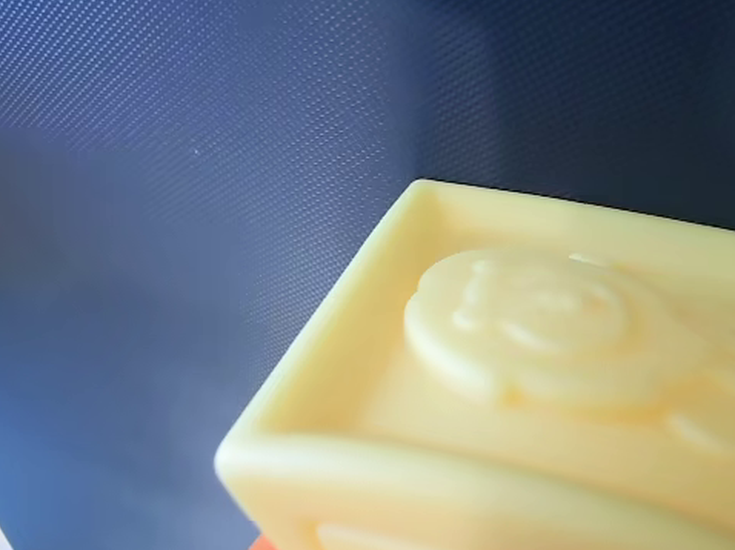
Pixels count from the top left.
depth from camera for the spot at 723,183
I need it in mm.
129 millimeters

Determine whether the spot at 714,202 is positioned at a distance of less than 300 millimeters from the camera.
yep

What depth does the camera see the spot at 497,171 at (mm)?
145 millimeters

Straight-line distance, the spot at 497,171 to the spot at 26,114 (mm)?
156 millimeters

